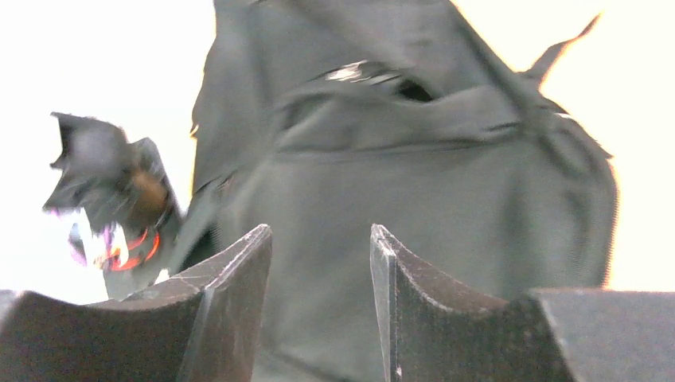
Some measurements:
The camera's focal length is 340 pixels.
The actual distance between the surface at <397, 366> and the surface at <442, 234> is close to 17.9 centimeters.
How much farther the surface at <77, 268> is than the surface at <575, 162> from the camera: 13.0 centimeters.
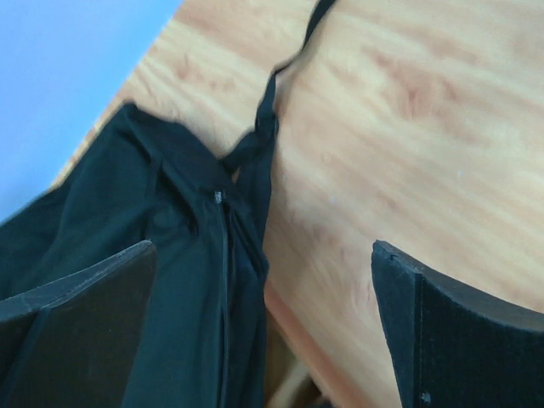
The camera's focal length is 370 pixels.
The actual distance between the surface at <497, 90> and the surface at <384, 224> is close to 16.6 centimeters.
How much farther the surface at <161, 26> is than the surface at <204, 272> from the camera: 30.6 centimeters.
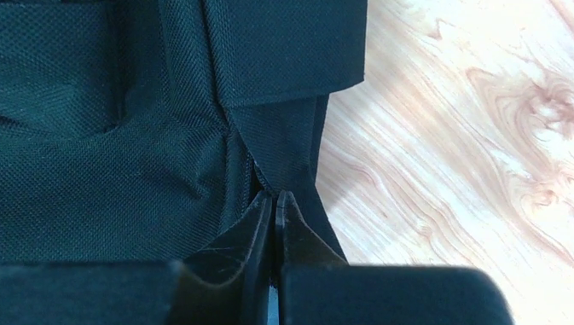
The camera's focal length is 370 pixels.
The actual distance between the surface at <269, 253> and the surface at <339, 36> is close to 8.2 centimeters.
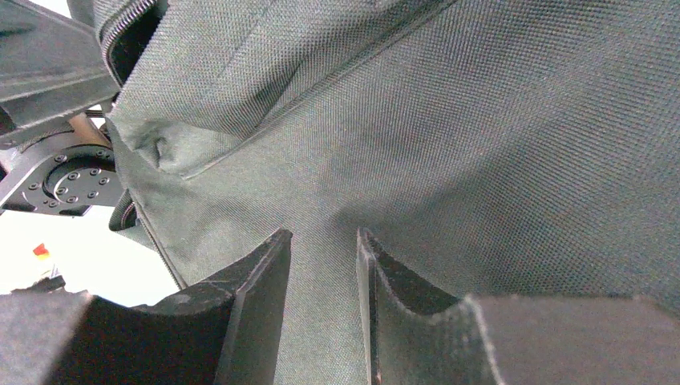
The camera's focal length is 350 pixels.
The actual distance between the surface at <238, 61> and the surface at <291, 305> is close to 12.4 centimeters.
